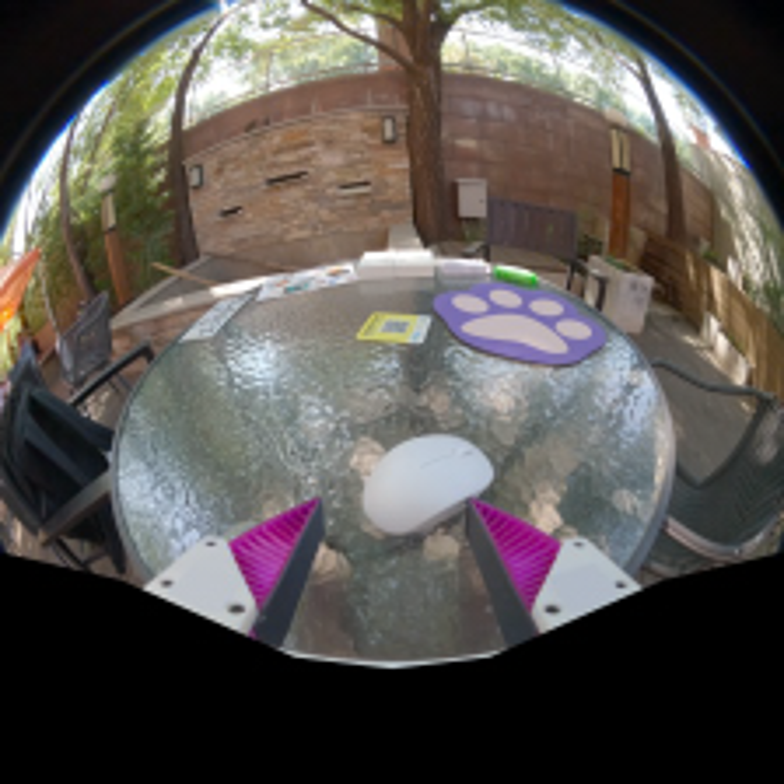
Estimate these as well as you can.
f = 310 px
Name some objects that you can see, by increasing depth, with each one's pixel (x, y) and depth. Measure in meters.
- purple paw-shaped mat: [505, 320], 0.416 m
- yellow printed card: [390, 327], 0.417 m
- green object: [523, 278], 0.541 m
- white box: [372, 264], 0.577 m
- black patio chair: [509, 222], 1.275 m
- white box: [628, 295], 1.647 m
- white box: [470, 194], 2.668 m
- tree: [187, 250], 2.829 m

